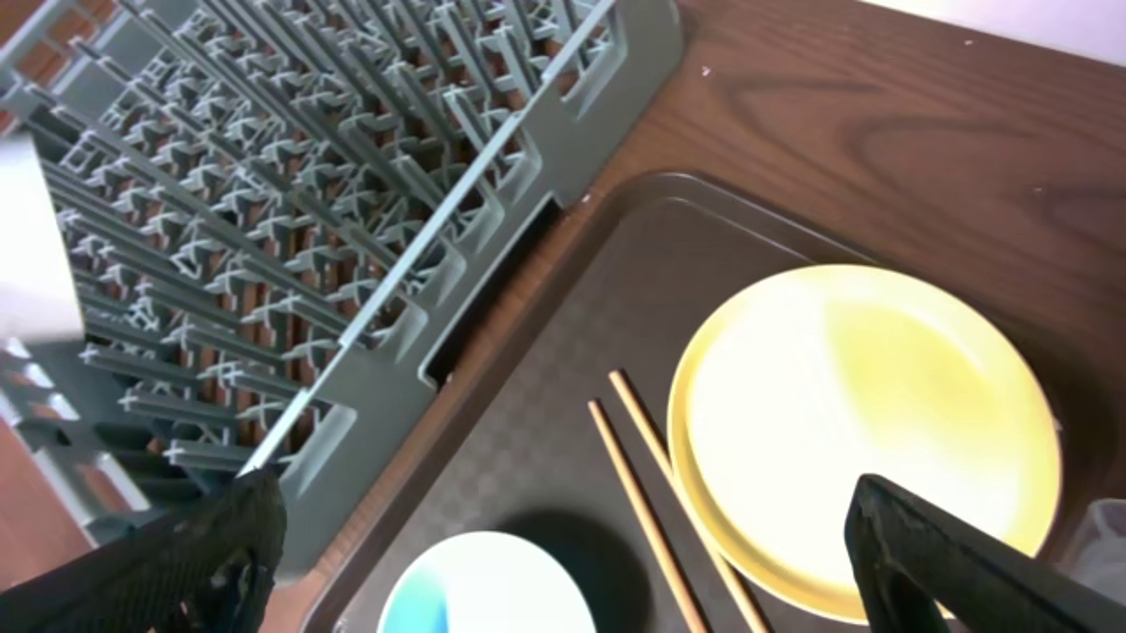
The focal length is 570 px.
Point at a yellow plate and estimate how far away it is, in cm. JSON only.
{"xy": [850, 377], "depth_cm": 32.5}
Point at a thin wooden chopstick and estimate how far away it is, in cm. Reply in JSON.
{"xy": [658, 545], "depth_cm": 31.7}
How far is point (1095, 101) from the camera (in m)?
0.342
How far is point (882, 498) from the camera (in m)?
0.085
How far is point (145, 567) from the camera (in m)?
0.065
